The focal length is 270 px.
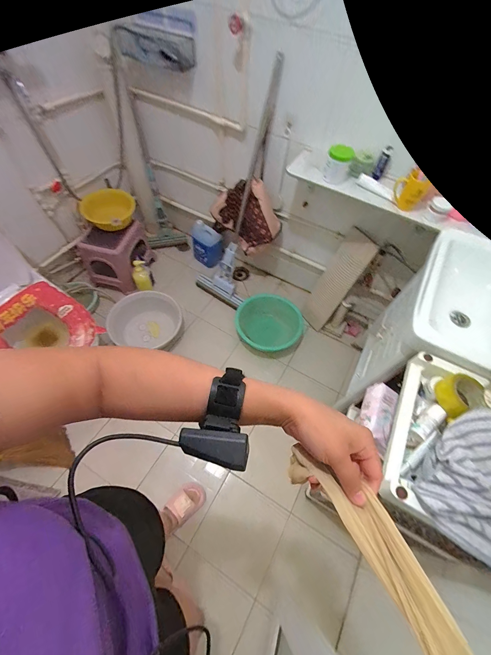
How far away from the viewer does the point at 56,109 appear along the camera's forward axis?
0.742 meters

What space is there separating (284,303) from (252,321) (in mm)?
193

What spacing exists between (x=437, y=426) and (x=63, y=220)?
140.3 centimetres

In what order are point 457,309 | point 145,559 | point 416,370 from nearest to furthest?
point 145,559
point 416,370
point 457,309

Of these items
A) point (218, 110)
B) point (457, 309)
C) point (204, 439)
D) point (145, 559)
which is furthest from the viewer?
point (218, 110)

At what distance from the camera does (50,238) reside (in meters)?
1.133

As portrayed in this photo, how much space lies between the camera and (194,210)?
1373 mm

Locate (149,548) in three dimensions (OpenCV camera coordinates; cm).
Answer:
(-17.7, 40.8, 50.1)

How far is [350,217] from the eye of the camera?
1.102 meters

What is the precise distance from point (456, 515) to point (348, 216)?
1004 mm

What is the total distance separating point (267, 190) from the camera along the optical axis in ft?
3.739

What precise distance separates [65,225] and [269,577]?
157.4cm

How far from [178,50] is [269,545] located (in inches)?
67.69

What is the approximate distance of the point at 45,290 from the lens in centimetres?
97.6

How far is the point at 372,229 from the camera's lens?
3.669ft

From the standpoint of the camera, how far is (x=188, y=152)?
109.6cm

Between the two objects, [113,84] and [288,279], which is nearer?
[113,84]

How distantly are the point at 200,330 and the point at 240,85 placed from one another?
39.38 inches

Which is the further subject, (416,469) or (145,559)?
(416,469)

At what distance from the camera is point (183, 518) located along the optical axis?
3.270 feet

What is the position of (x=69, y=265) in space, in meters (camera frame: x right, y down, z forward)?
(-0.818, -0.285, 1.261)

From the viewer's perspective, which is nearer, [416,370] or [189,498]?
[416,370]

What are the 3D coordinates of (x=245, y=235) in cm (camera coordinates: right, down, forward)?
(0.1, -42.9, 127.3)
